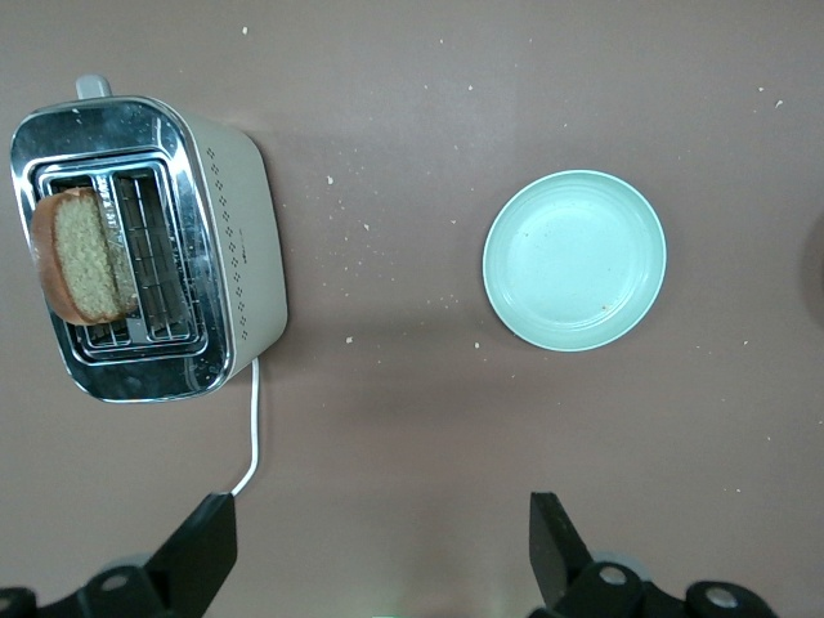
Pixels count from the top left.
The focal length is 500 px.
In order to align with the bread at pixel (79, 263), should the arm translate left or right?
left

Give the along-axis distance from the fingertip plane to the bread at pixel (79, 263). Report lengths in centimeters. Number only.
21.7

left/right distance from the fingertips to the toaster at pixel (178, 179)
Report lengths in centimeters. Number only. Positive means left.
17.5

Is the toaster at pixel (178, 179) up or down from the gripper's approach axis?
up

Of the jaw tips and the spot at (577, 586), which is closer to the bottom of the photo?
the spot at (577, 586)

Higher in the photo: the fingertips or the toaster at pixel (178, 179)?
the toaster at pixel (178, 179)

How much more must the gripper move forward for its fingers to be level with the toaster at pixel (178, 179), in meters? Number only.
0.234

